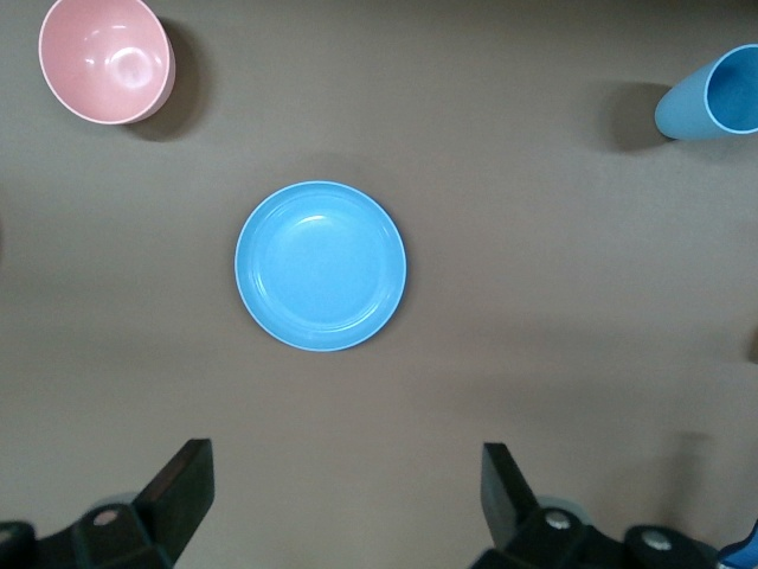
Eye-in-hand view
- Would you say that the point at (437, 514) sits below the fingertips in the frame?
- yes
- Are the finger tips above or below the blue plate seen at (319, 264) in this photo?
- below
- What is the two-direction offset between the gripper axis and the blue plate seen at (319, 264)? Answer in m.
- 0.060 meters to the left, 0.040 meters up
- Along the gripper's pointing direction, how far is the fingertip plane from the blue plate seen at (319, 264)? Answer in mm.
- ~392 millimeters
